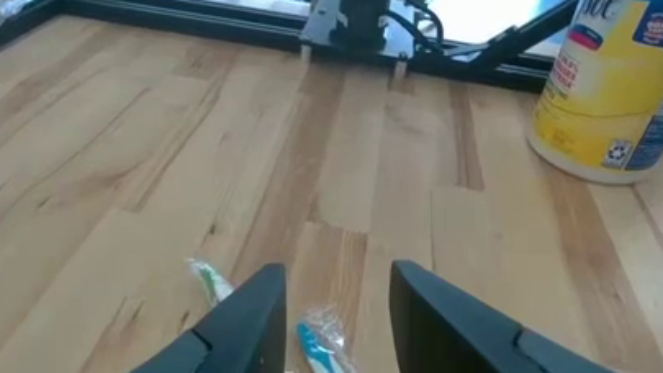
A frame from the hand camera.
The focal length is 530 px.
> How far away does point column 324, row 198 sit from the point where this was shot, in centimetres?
39.1
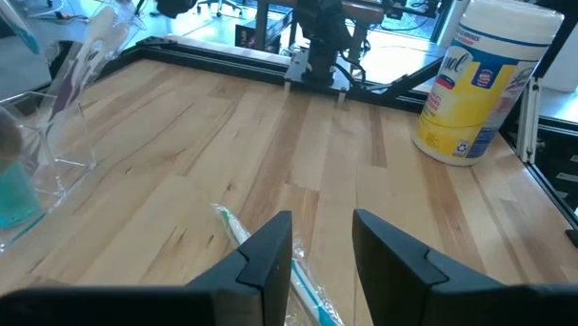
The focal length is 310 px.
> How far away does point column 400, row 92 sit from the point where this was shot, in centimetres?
57.6
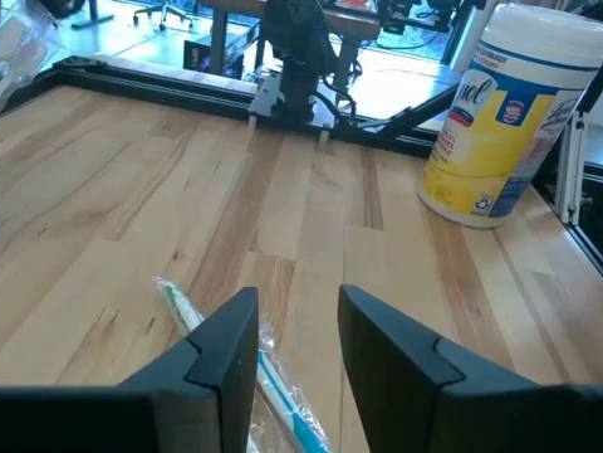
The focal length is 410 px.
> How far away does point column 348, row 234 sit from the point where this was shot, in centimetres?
41.7
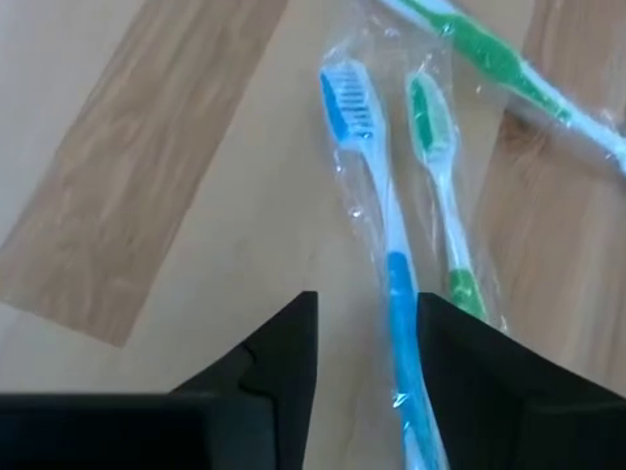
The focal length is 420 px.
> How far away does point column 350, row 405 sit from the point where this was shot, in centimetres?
12.3
